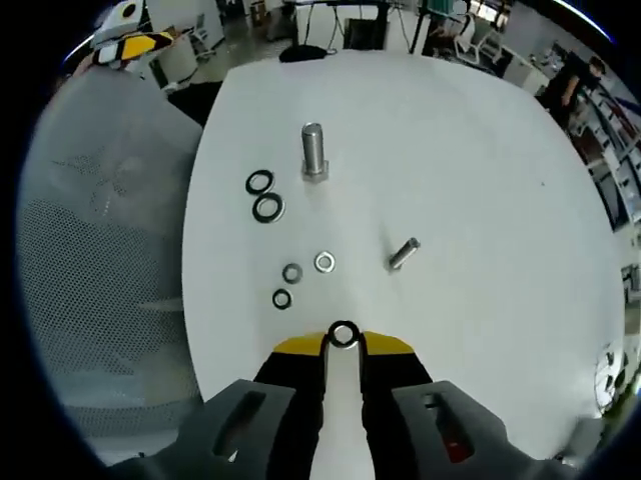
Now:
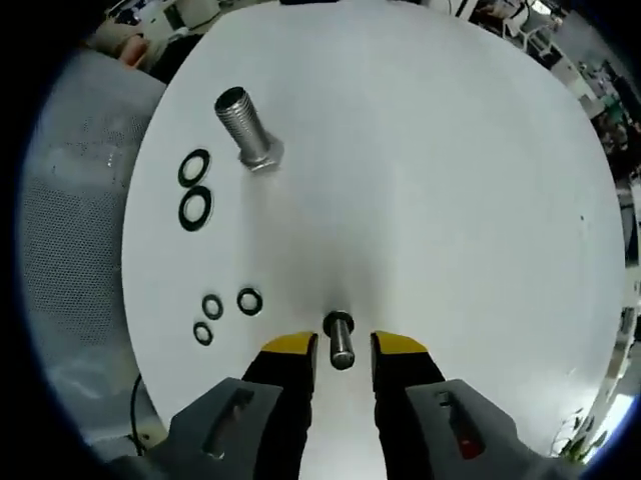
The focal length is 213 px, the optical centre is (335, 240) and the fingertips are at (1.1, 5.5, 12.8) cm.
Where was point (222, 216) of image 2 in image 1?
[292, 212]
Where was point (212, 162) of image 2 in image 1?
[275, 177]
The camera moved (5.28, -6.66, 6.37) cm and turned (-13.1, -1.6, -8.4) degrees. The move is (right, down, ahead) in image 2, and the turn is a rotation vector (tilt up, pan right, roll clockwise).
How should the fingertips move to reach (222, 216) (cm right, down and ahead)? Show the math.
In image 1: (292, 212)
Lens distortion: too large to triangulate
Depth ≈ 13.7 cm
Right of the camera ≈ -8.1 cm
Down from the camera ≈ -1.7 cm
From the fingertips = (right, down, depth) - fingertips = (-8.1, -1.7, 13.7) - (1.1, 5.5, 12.8) = (-9.2, -7.2, 0.9) cm
If I closed now, would that point be between the fingertips? no
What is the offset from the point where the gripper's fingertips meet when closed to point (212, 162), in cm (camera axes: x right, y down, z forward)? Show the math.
In image 1: (275, 177)
Lens distortion: too large to triangulate
Depth ≈ 14.3 cm
Right of the camera ≈ -9.9 cm
Down from the camera ≈ -6.3 cm
From the fingertips = (right, down, depth) - fingertips = (-9.9, -6.3, 14.3) - (1.1, 5.5, 12.8) = (-11.0, -11.8, 1.5) cm
If I closed now, would that point be between the fingertips? no
